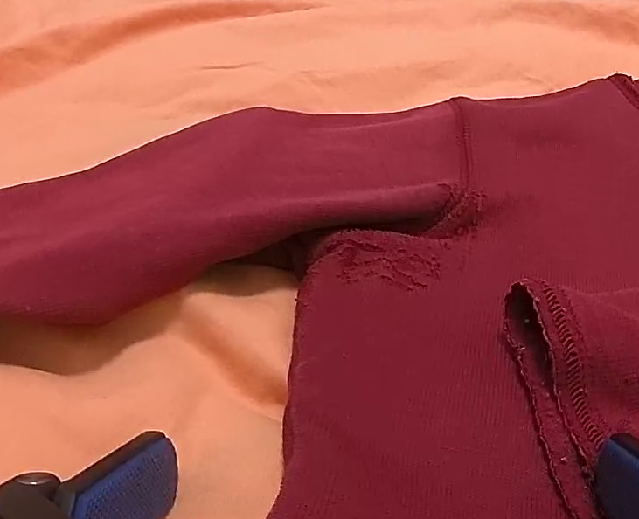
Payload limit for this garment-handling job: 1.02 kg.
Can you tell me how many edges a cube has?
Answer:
Twelve edges.
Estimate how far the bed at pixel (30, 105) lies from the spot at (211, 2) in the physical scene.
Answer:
approx. 6.9 inches
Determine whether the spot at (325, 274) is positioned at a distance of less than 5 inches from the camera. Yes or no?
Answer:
no
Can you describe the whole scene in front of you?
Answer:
A maroon garment is spread over a rumpled orange cloth, with one sleeve stretching off to the left and raised, rough stitching near the underarm. On the right, a folded-over part of the fabric shows a stitched, open edge. The tips of my gripper poke in at the two lower corners.
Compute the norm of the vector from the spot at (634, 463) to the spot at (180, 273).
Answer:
approx. 6.1 inches
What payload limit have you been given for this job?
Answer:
The payload limit is 1.02 kg.
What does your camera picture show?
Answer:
A dark red long-sleeved garment is lying on wrinkled orange fabric, with blue and black gripper fingers at the bottom edge.
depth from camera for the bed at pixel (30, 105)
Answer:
approx. 15.8 inches
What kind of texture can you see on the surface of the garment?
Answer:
It has a fine ribbed knit texture.
